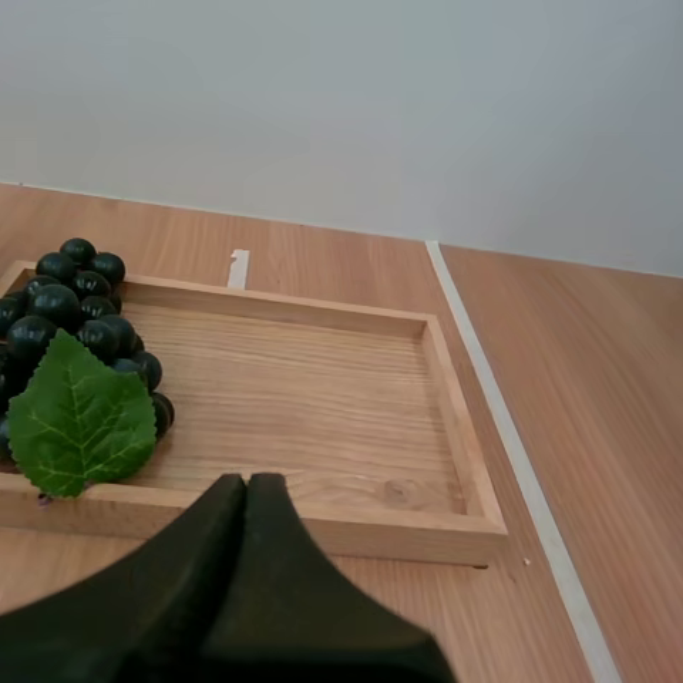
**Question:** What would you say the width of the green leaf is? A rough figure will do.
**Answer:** I'd estimate 5 cm.

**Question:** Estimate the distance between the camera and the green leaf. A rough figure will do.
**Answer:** The camera is 21 cm from the green leaf.

